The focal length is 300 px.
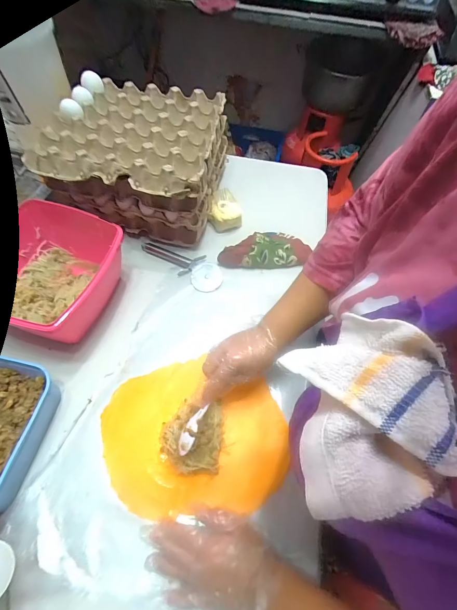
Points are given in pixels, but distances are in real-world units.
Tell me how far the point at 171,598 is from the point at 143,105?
0.753m

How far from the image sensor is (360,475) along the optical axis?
148 millimetres

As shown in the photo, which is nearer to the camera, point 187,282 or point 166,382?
point 166,382

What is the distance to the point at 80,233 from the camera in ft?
1.774

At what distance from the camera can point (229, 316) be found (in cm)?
57.8

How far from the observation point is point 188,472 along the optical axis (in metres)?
0.413

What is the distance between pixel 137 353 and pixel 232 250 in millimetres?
264

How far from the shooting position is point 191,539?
0.356m

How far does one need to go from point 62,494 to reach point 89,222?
0.410 m

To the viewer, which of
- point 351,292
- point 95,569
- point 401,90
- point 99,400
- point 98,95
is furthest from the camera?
point 401,90

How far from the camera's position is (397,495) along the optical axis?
5.64 inches

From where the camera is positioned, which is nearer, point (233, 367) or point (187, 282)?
point (233, 367)

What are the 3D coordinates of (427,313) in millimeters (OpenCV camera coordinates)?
(111, 5, 168)

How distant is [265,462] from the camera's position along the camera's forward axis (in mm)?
434

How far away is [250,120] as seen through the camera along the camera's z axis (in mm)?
1667

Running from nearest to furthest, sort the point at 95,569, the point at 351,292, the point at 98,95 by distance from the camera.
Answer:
1. the point at 351,292
2. the point at 95,569
3. the point at 98,95

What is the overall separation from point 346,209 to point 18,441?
53.7 cm

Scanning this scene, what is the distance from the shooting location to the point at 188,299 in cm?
57.8

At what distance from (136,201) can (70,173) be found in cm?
11.0

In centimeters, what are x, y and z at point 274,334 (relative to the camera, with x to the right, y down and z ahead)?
(6.3, 4.1, 41.3)

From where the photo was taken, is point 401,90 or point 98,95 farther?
point 401,90

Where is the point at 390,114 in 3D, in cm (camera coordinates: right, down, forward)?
(64.4, -75.5, 119.3)

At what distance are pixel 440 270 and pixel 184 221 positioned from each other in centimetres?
45.5
